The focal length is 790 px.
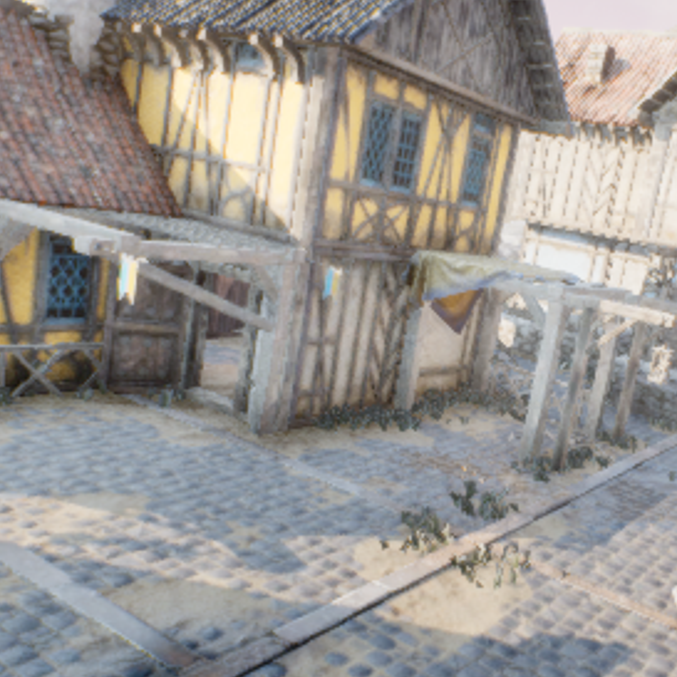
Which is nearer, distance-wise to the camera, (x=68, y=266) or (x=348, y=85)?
(x=348, y=85)

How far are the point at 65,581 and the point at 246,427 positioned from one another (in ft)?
17.5

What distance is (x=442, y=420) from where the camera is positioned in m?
15.0

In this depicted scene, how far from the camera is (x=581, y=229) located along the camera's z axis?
21.8 meters

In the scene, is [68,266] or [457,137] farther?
[457,137]

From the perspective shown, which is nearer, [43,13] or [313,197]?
[313,197]

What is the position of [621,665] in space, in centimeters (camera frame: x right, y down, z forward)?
(272, 316, 718)

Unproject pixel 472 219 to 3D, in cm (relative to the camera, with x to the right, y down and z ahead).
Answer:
(273, -238, 1571)

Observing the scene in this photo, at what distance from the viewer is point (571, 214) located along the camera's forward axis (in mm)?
22101

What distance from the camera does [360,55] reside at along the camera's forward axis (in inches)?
482

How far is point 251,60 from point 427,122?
3.02m

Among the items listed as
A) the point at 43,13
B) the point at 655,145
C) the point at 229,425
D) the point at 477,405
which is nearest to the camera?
the point at 229,425

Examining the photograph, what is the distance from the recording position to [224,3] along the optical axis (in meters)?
13.0

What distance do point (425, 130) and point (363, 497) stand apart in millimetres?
6644

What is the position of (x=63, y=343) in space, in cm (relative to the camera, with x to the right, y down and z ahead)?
(-401, 9, 1340)

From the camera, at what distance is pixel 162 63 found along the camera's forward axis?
46.4 feet

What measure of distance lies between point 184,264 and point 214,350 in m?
4.20

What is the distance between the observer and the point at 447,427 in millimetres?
14549

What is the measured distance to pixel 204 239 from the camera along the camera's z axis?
1132 cm

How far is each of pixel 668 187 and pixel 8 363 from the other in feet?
48.3

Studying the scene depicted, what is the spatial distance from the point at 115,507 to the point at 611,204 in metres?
16.2

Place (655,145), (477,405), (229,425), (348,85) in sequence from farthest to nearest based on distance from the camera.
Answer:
(655,145) > (477,405) > (229,425) > (348,85)

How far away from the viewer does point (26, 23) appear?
14032 millimetres
